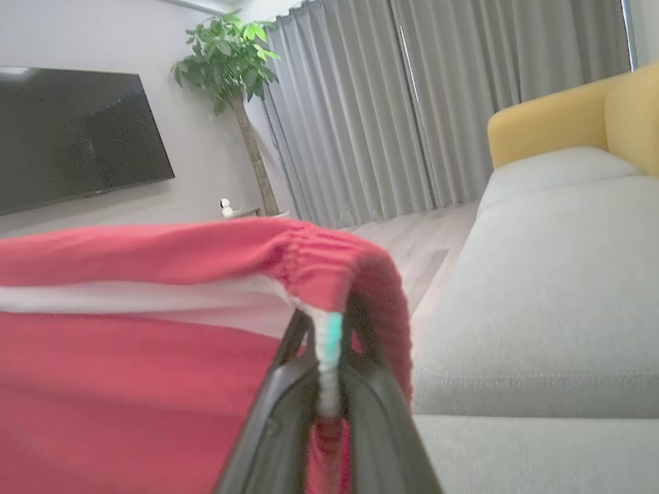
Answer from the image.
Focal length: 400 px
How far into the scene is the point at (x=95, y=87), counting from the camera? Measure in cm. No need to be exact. That's 239 centimetres.
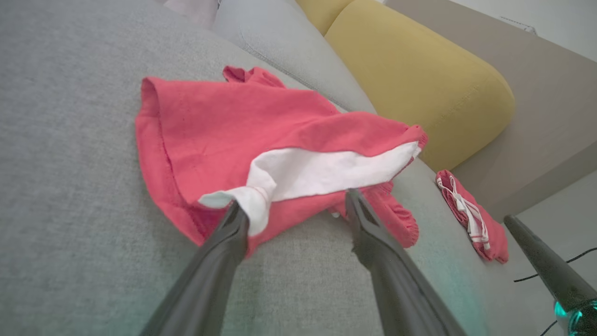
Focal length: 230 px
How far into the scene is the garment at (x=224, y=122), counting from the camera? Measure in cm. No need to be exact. That's 16 centimetres.
